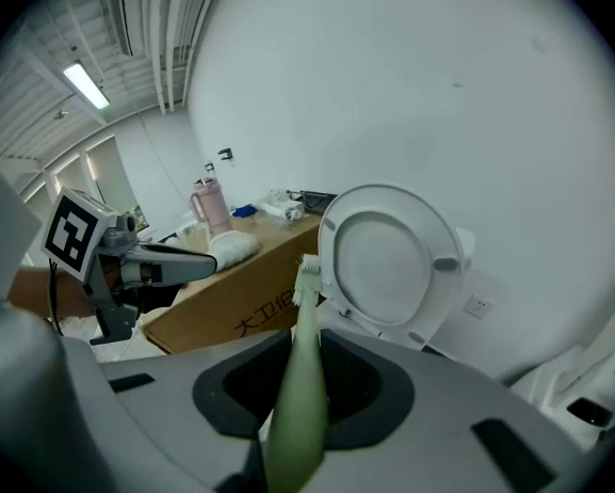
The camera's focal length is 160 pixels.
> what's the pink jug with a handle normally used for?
holding and pouring drinks
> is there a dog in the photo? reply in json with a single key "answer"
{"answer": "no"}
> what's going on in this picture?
a wrist or gripper camera looks out over a green-handled brush held in front of a white toilet with its lid up, with a cardboard box and another gripper off to the left.
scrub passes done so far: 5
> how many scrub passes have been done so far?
5 passes
> What depth would a depth sensor at the camera report for the spot at pixel (297,152) (cm)? Return JSON.
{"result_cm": 72.9}
